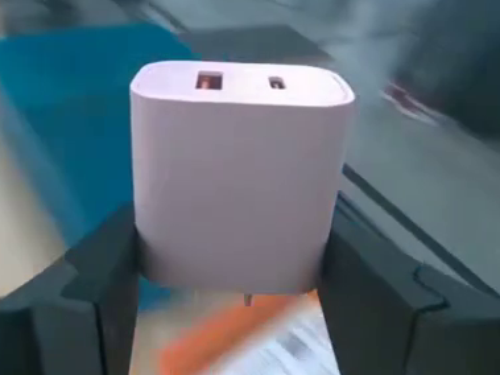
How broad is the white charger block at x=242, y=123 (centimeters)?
3.9 cm.
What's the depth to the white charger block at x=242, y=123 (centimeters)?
7.6 cm.
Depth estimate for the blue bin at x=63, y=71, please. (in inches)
16.2 in.
